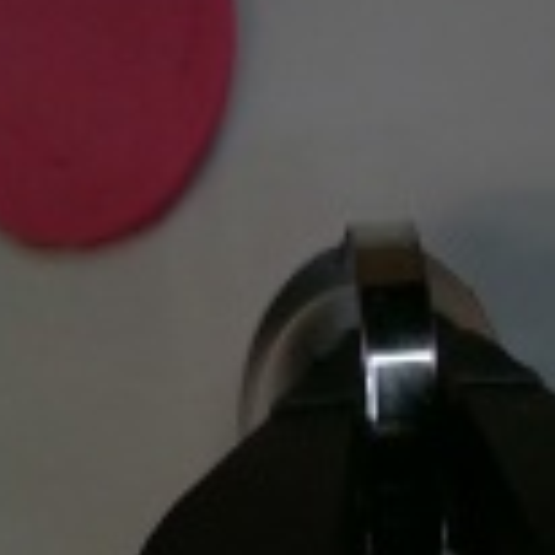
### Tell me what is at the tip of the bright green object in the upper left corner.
The object in the upper left corner is red, not green, and it has a rounded edge with nothing visible at its tip.

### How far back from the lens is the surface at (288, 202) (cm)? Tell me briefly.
Estimated at 21.2 cm.

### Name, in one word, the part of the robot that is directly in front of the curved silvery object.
Gripper

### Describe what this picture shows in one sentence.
A dark gripper with a shiny metallic part reaches over a pale surface, with a round-edged red object partly in view at the upper left and a curved, silvery object behind the gripper.

